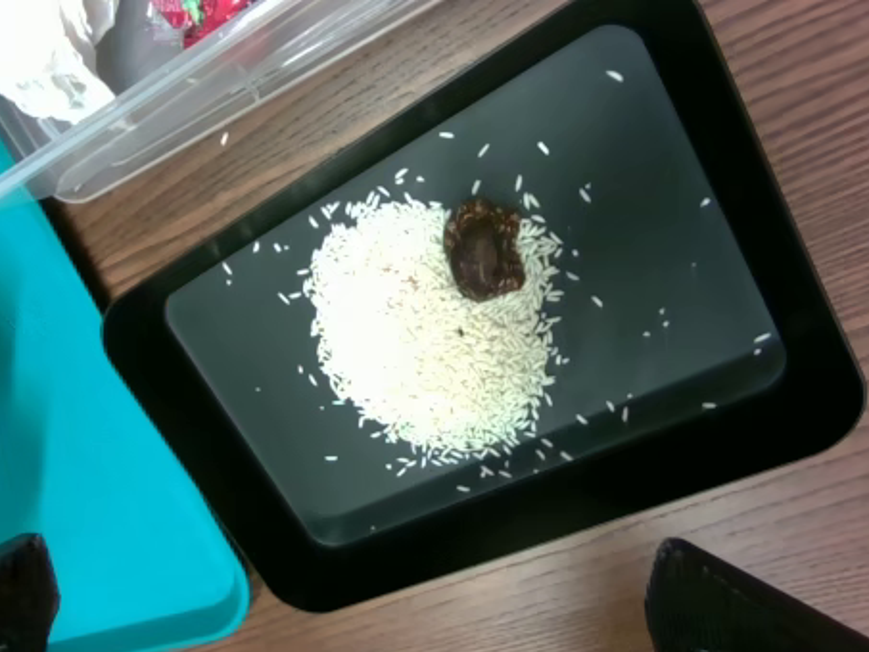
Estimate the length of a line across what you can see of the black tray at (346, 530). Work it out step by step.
Physical span ≈ 19.3 cm
Edge pixels: (381, 129), (559, 536)
Span in pixels = √((559 − 381)² + (536 − 129)²) = 444 px
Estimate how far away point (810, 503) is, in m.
0.28
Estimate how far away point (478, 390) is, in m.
0.29
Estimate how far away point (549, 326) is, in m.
0.28
